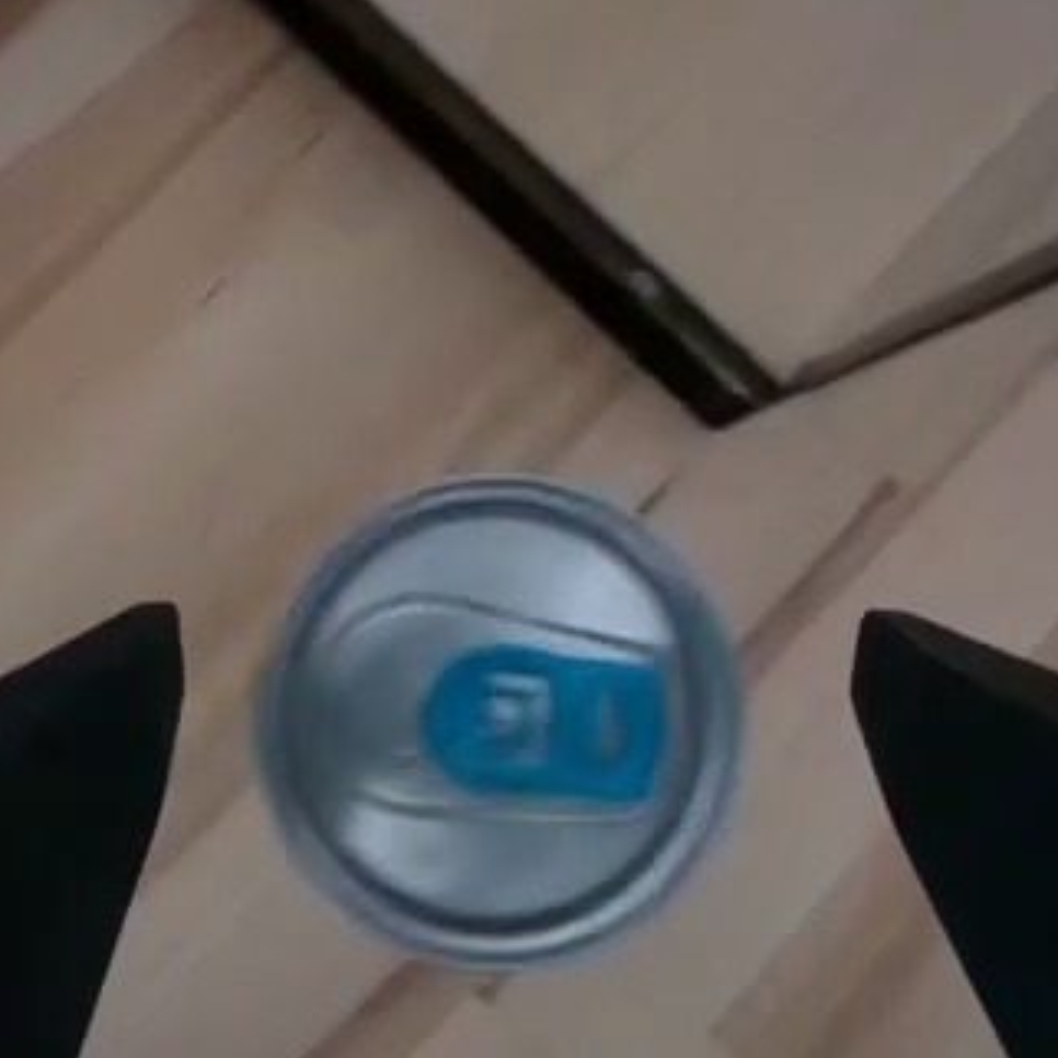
check: width of the can at (497, 717) < 10 cm? (yes/no) yes
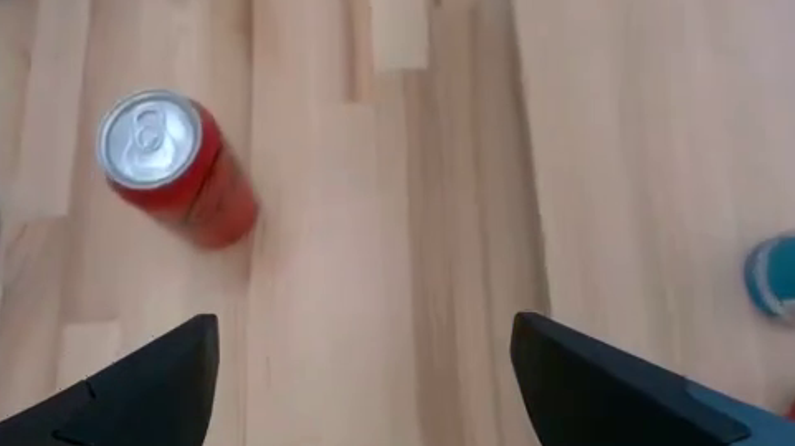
check: width of the red can at (169, 164) < 10 cm? (yes/no) yes
